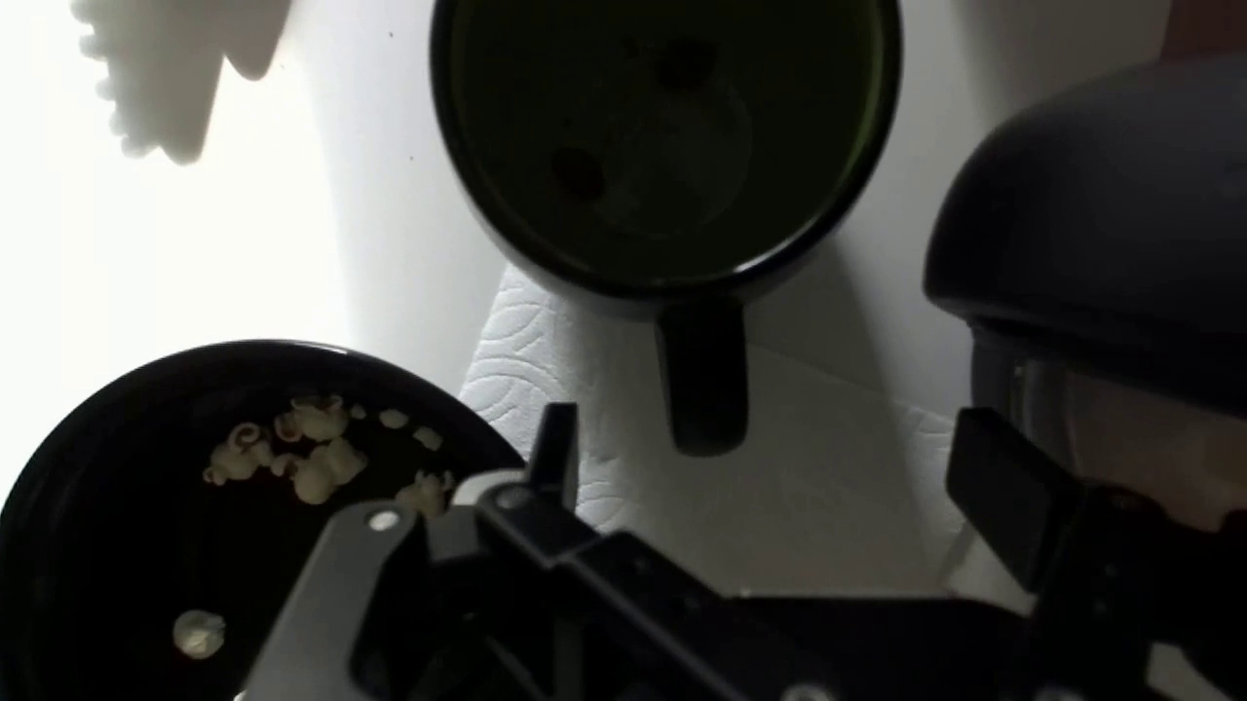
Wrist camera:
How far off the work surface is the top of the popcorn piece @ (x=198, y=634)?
Roughly 0.7 inches.
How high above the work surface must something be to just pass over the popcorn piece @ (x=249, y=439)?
Roughly 0.7 inches.
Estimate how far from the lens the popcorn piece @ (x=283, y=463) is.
Roughly 9.7 inches.
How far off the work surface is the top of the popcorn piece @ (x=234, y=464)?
Roughly 0.8 inches.
